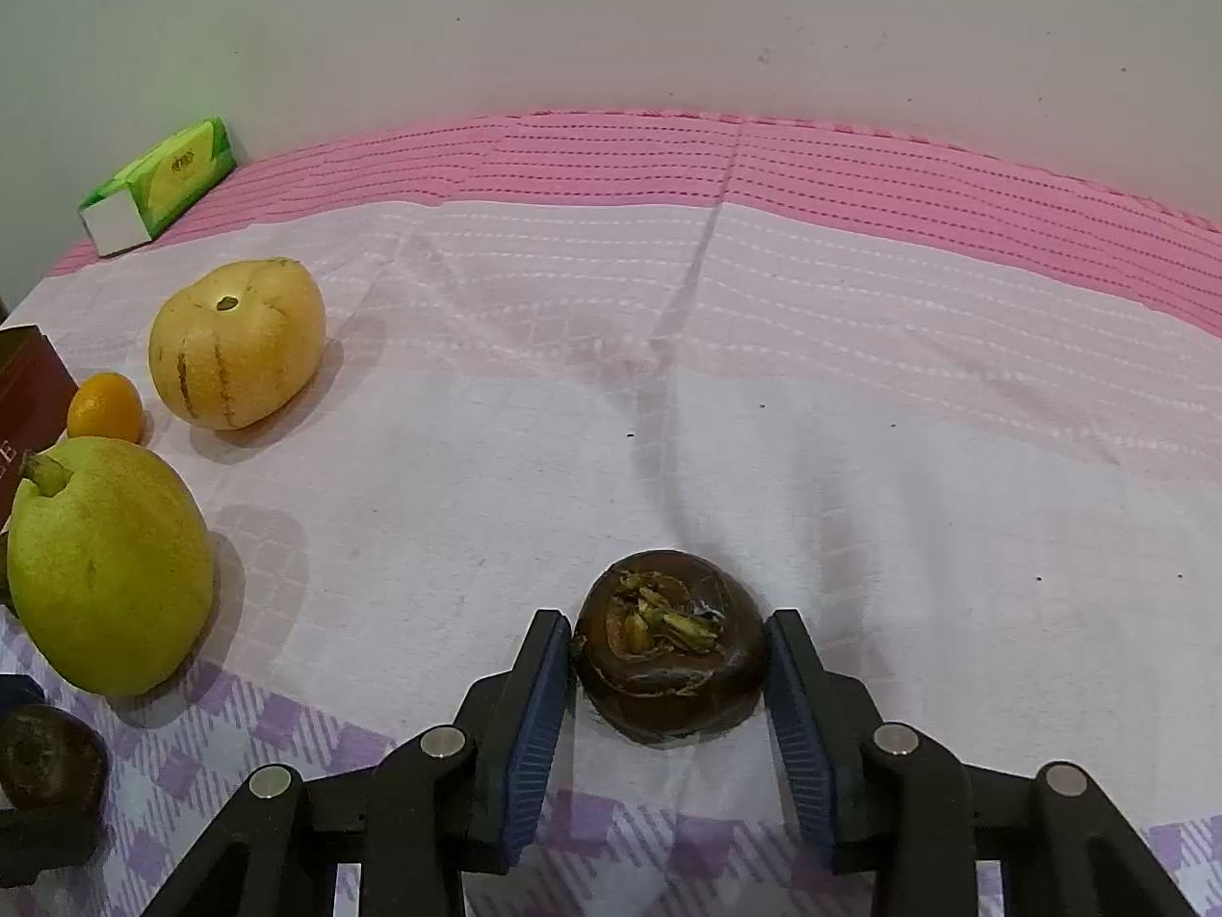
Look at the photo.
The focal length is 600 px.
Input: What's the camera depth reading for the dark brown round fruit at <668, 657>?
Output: I'd say 0.102 meters.
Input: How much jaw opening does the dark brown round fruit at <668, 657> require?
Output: It measures about 0.036 meters.
